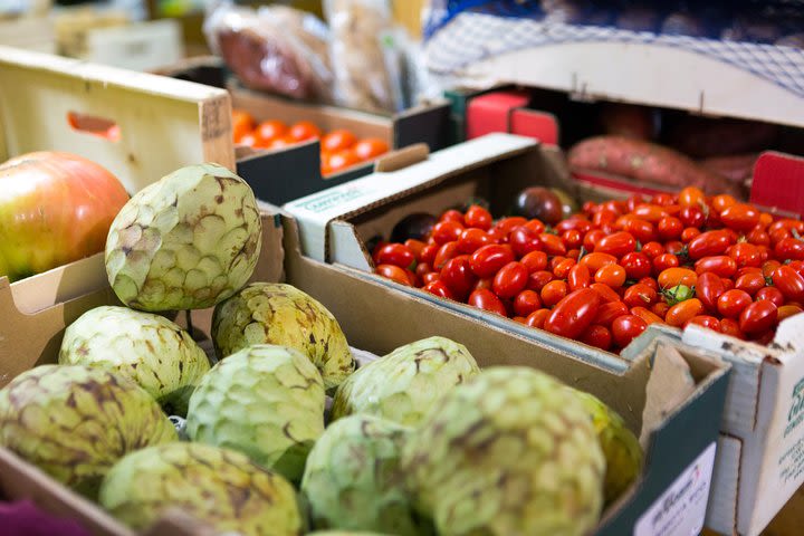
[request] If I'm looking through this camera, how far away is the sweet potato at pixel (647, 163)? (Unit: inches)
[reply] About 49.2 in.
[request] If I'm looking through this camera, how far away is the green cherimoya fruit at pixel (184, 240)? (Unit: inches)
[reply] About 35.3 in.
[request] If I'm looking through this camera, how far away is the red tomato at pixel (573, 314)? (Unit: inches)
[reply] About 38.0 in.
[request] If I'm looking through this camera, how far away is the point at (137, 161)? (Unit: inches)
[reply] About 44.2 in.
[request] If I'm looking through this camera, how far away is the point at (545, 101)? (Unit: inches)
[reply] About 55.4 in.
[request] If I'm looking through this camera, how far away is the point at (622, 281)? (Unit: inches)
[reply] About 40.7 in.
